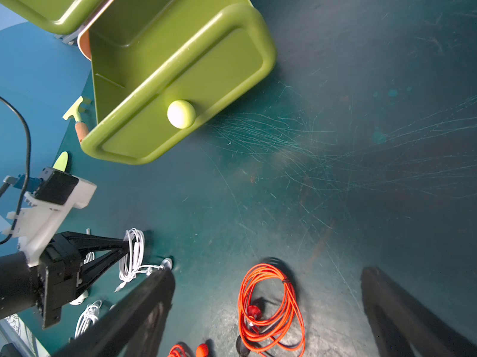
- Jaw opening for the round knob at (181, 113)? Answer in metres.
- Approximately 0.024 metres.
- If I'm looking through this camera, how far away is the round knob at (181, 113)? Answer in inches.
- The round knob at (181, 113) sits about 7.0 inches away.
